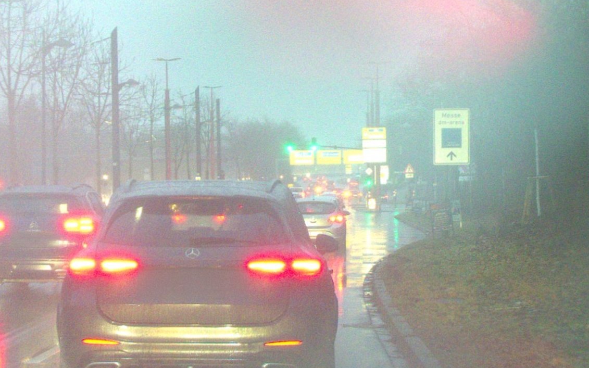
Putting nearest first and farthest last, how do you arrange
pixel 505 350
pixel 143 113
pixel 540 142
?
pixel 143 113 → pixel 505 350 → pixel 540 142

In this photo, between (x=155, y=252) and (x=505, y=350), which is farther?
(x=505, y=350)

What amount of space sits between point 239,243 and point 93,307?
3.22ft

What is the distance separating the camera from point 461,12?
54142 mm

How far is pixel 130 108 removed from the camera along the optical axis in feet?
35.9

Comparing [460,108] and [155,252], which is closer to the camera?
[155,252]

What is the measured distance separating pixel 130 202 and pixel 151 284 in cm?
52

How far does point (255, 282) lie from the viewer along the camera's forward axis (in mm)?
11000

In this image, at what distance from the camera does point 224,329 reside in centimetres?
1095

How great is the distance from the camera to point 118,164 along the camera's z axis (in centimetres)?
1098

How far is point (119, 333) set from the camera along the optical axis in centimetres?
1093

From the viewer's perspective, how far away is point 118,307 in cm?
1095

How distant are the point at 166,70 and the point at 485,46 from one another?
43.9 metres

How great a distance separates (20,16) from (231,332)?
36.6m

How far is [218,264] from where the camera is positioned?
1099 centimetres

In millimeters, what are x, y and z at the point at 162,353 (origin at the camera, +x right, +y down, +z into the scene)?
(-812, 1042, 10972)

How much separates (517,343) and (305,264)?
6.40 metres

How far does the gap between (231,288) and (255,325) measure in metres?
0.27

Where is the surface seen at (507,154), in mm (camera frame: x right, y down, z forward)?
(6415, -869, 54225)

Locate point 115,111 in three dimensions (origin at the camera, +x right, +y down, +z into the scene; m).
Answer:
(-1.11, -0.45, 11.06)

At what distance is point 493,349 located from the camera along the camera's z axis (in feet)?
53.7

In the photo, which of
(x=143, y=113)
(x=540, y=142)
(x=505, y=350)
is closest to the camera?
(x=143, y=113)
